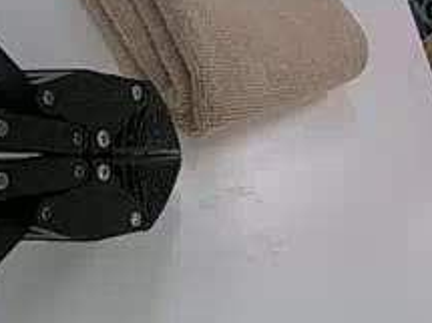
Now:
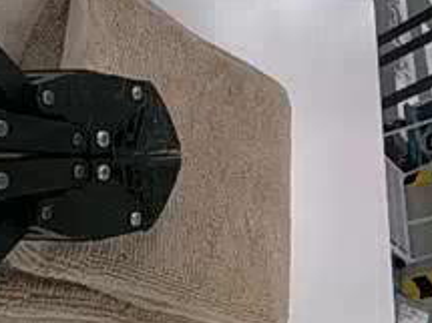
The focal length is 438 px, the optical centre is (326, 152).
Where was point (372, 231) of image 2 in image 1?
[414, 57]
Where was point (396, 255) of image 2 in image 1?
hidden
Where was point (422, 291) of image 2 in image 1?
out of view
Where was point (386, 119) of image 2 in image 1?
out of view
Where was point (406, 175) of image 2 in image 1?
hidden
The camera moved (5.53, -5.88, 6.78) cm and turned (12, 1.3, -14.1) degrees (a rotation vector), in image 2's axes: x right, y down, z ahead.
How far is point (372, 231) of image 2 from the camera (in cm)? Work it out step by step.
Match in image 1: (414, 57)
Lens distortion: small
Corrected for the turn = (414, 57) rotated by (-12, -1.3, 14.1) degrees = (411, 172)
Parallax in y = 172 - 231 = -59 px
Pixels from centre = 172 - 152 = 20 px
Depth = (focal length * move down - pixels from centre * move ahead) / parallax = (438 * (-5.88) - 20 * 6.78) / (-59) = (-2575.44 - 135.6) / (-59) = -2711.04 / (-59) = 45.9 cm
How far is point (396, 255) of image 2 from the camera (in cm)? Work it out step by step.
Match in image 1: hidden, so can't triangulate
Depth by eye: about 224.4 cm
